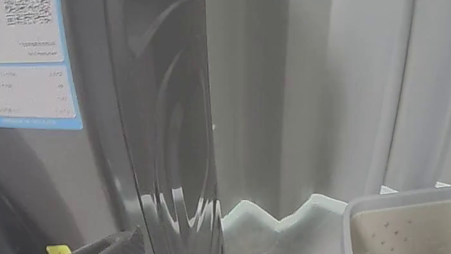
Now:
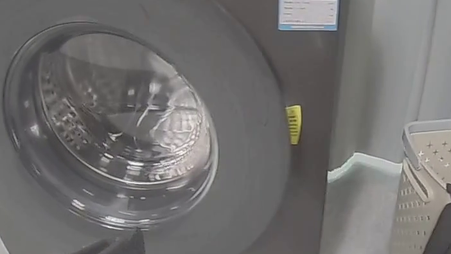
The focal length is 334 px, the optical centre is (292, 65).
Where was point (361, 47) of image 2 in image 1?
[311, 71]
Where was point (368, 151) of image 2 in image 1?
[330, 193]
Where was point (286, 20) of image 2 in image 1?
out of view
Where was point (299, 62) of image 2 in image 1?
[30, 182]
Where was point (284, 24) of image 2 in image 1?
out of view
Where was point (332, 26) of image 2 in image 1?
[68, 121]
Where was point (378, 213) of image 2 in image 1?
out of view
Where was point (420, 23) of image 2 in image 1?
[391, 39]
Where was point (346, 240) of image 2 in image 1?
out of view
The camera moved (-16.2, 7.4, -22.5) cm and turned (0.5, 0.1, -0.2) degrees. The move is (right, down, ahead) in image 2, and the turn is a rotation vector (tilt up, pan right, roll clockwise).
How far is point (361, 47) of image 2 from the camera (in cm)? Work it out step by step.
Match in image 1: (311, 71)
Lens distortion: small
Corrected for the turn = (311, 71) rotated by (-0.5, -0.1, 0.2) degrees = (310, 74)
Parallax in x = 310 - 361 = -51 px
Pixels from centre = 310 - 292 = 18 px
Depth = (focal length · move right - pixels from centre · move ahead) / parallax = (334 · (-16.2) - 18 · (-22.5)) / (-51) = (-5410.8 - (-405)) / (-51) = -5005.8 / (-51) = 98.2 cm
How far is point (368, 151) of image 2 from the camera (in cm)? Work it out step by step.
Match in image 1: (330, 193)
Lens distortion: too large to triangulate
Depth ≈ 115.0 cm
